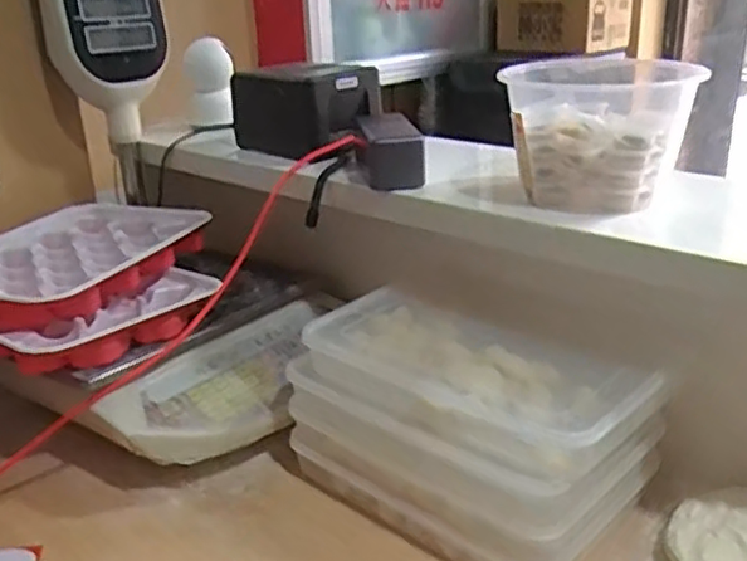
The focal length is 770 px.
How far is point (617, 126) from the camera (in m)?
0.63
